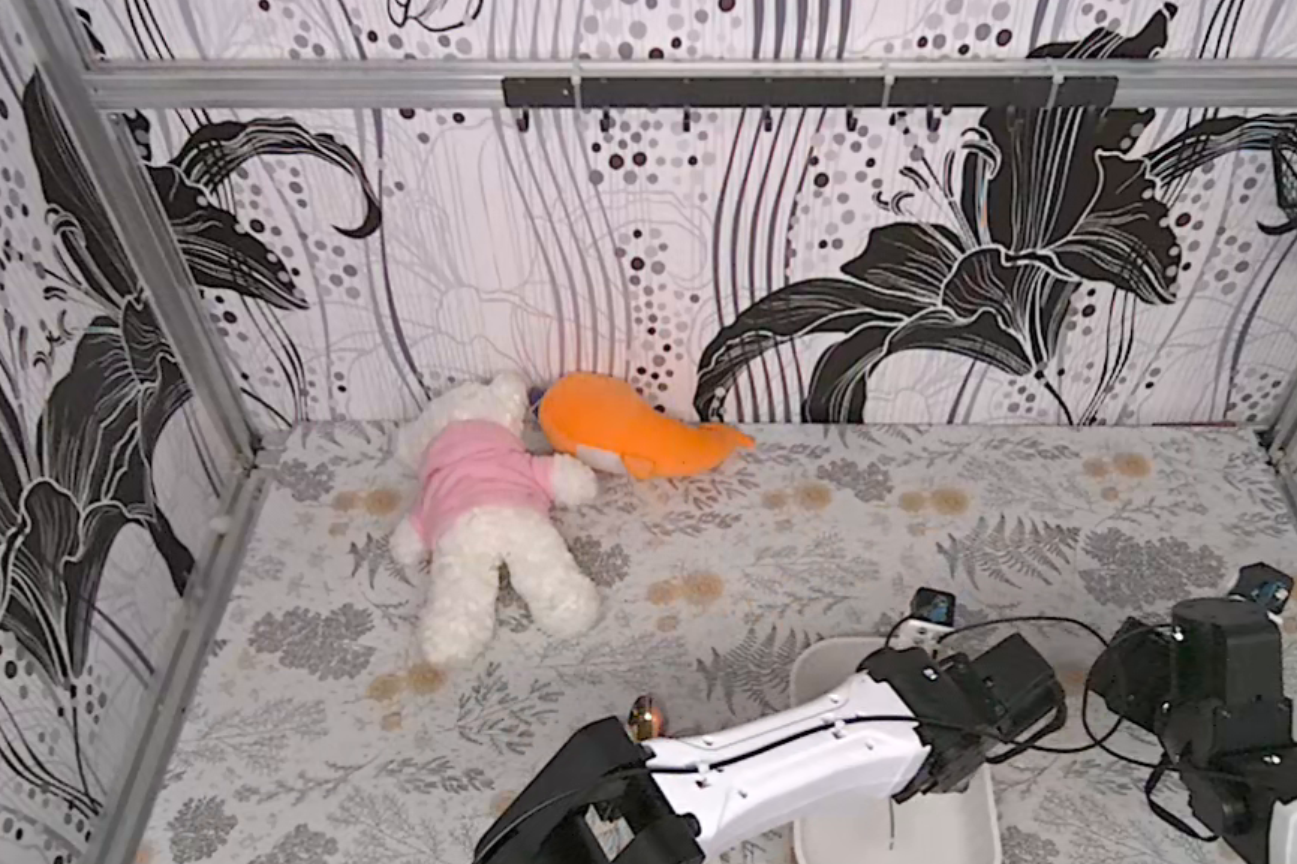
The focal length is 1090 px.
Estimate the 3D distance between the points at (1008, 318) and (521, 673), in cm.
62.8
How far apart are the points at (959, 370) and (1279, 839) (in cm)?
70.2
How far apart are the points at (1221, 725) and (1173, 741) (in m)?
0.055
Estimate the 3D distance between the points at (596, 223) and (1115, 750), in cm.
69.0
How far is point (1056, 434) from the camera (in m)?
1.244
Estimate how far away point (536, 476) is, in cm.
109.8
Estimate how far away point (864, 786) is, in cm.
61.7
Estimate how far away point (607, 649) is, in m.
1.058
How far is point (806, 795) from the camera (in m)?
0.604
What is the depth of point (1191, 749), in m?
0.706
